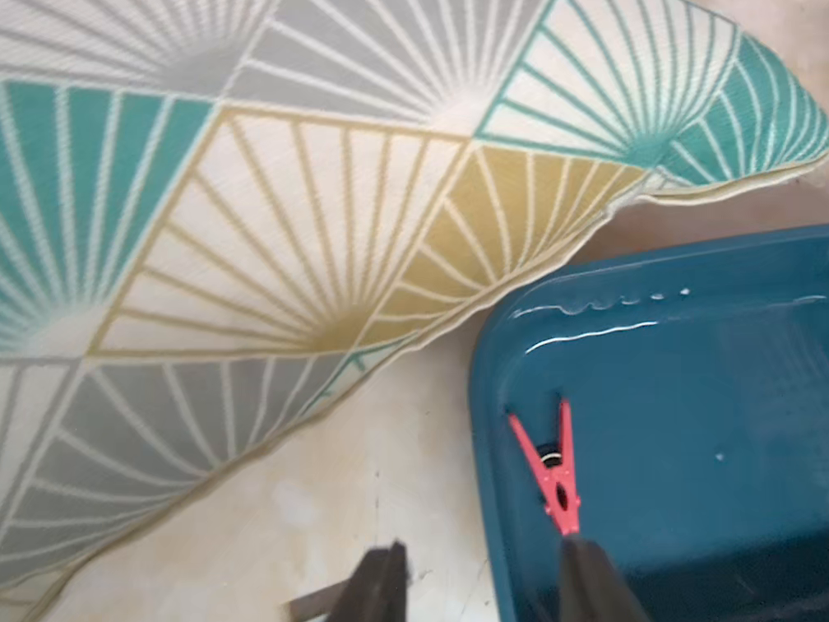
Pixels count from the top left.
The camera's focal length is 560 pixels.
**Question:** If this photo were flipped top-to-bottom, on which side of centre would the pillow at (109, 113) be: left or right?
A) left
B) right
**Answer:** A

**Question:** Which vertical rule-of-thirds line is the red clothespin nearer to: right or left?
A) left
B) right
**Answer:** B

